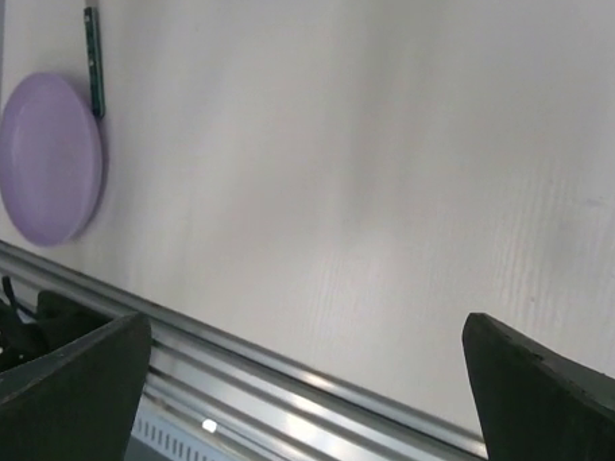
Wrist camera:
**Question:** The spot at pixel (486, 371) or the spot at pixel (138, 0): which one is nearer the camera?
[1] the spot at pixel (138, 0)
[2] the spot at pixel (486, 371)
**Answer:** [2]

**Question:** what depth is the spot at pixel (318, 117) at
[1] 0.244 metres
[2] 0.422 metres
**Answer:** [2]

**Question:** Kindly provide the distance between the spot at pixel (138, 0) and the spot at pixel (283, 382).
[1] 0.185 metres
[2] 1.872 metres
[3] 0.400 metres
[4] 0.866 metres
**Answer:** [3]

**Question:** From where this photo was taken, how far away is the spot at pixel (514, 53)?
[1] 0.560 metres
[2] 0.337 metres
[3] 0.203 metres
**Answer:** [2]

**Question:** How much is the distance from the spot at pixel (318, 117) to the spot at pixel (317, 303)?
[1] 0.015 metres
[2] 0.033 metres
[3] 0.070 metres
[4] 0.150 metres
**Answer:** [4]

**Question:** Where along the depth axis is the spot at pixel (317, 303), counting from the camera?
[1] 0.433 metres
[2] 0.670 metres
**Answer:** [1]

